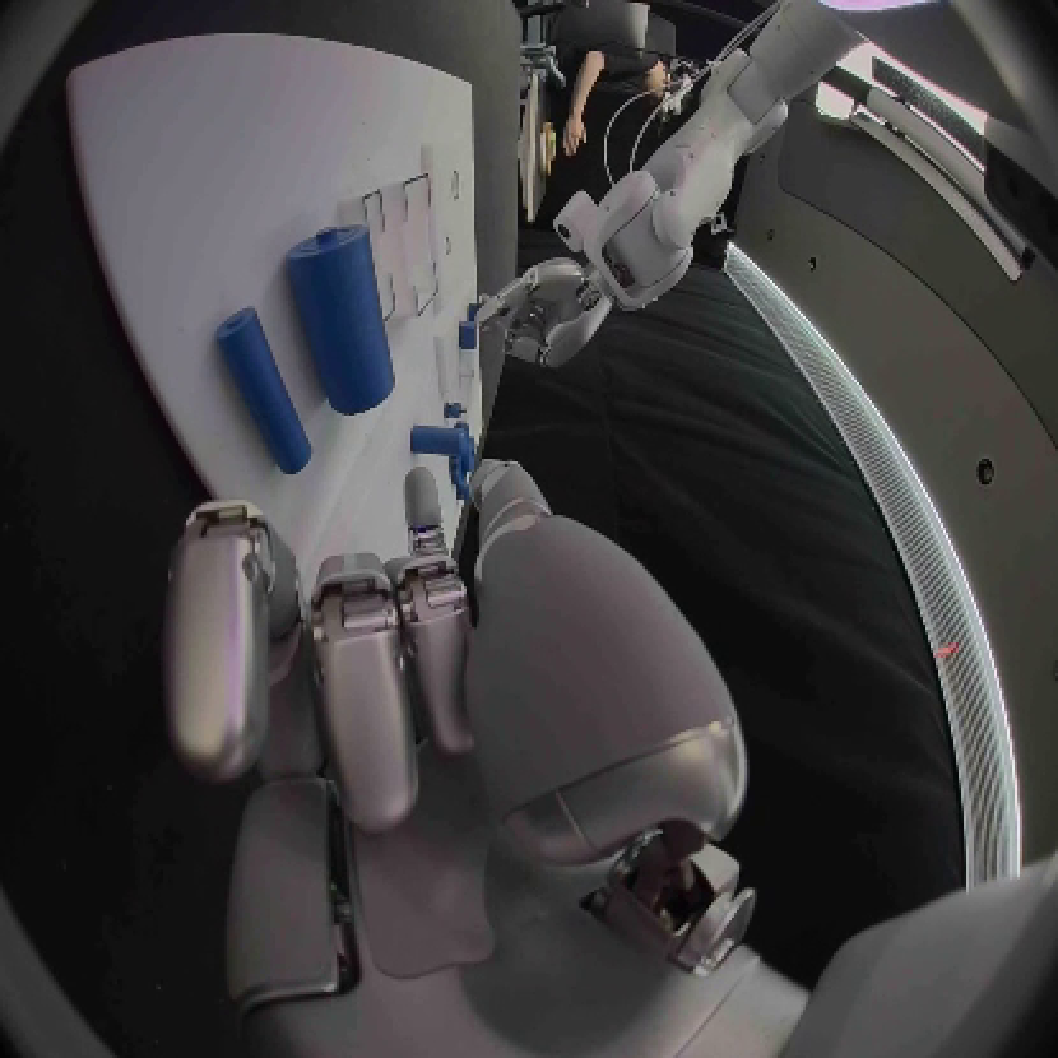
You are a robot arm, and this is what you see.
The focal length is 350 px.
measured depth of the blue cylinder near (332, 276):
4.3 inches.
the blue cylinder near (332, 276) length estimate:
2.6 inches.
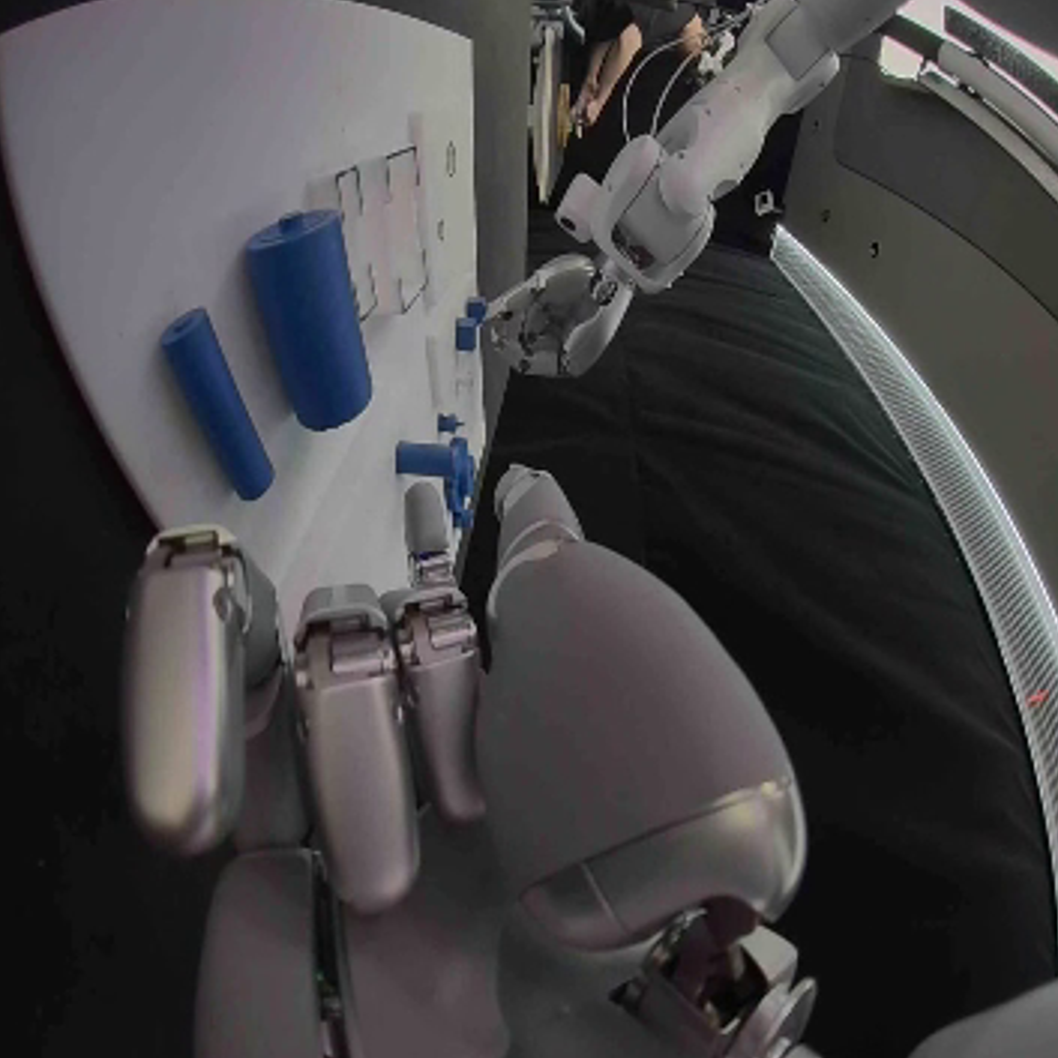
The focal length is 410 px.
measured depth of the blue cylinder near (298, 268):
4.3 inches.
